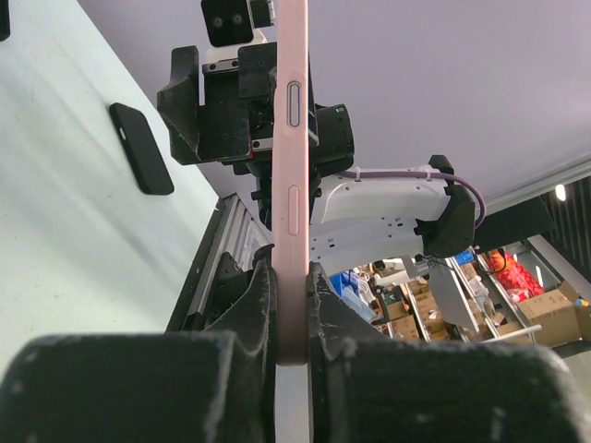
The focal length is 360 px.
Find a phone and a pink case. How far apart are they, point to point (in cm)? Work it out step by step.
Phone: at (144, 157), depth ≈ 56.1 cm
Pink case: at (290, 212), depth ≈ 13.1 cm
Gap across the image ≈ 25.8 cm
Depth gap = 56.1 − 13.1 = 43.0 cm
Distance = √(gap across the image² + depth gap²) = √(25.8² + 43.0²) = 50.1 cm
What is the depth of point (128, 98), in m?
0.61
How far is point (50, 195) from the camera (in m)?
0.39
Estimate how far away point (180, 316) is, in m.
0.51
